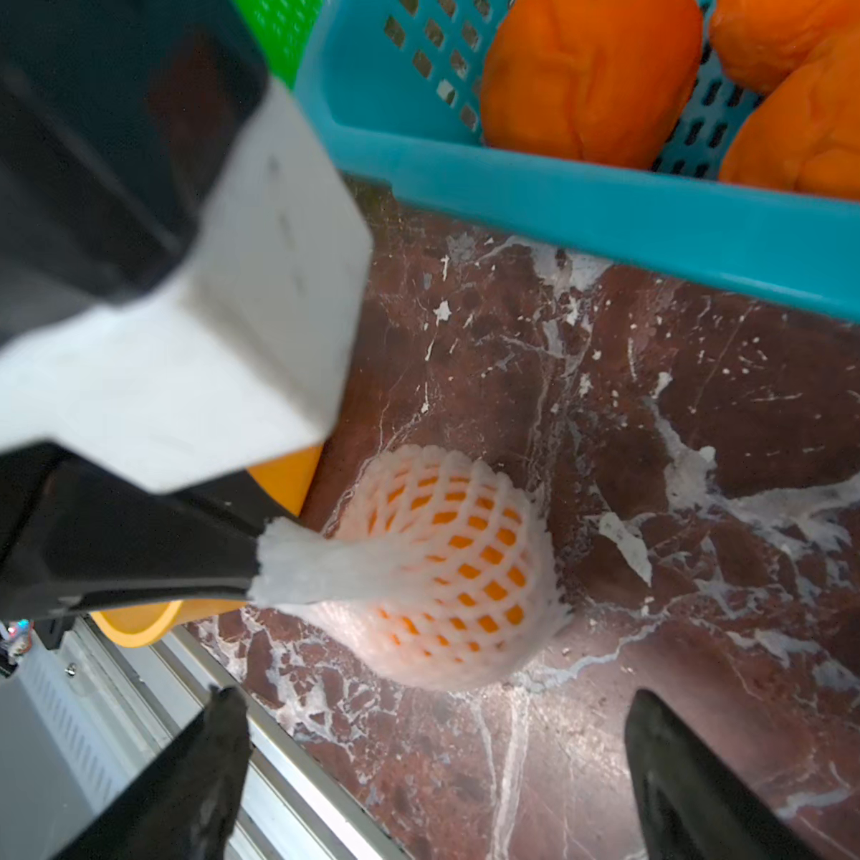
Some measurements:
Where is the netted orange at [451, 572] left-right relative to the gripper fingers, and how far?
Close to 0.5 cm right.

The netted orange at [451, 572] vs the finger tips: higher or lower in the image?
In the image, the netted orange at [451, 572] appears higher than the finger tips.

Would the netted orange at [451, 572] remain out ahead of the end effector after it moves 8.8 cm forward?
No

